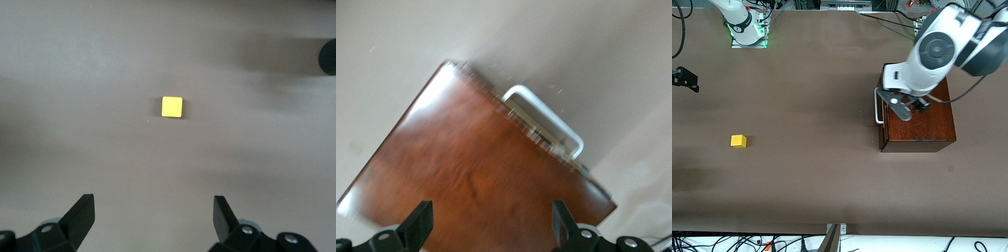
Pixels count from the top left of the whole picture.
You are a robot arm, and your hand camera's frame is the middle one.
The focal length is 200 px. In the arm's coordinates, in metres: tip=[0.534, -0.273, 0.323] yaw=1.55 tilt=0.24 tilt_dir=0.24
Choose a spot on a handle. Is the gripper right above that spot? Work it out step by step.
Handle: pixel (546, 115)
Spot straight below the gripper: (492, 146)
Offset right in the image ≈ 0.130 m
Offset up in the image ≈ -0.015 m (measured in the arm's xy plane; from this camera angle, the point appears above the landing spot)
Image right, in the arm's axes = (cos(yaw), sin(yaw)) = (cos(1.55), sin(1.55)) = (0.021, 1.000)
Image up, in the arm's axes = (-sin(yaw), cos(yaw)) = (-1.000, 0.021)
Move = offset right · image right + offset up · image up = 0.130 · (0.021, 1.000) + (-0.015) · (-1.000, 0.021) = (0.018, 0.130) m
Goal = tip + move = (0.534, -0.273) + (0.018, 0.130) = (0.552, -0.143) m
Length of the move = √(0.018² + 0.130²) = 0.131 m
Lined up (within 0.02 m)? 0.131 ≥ 0.02, so no
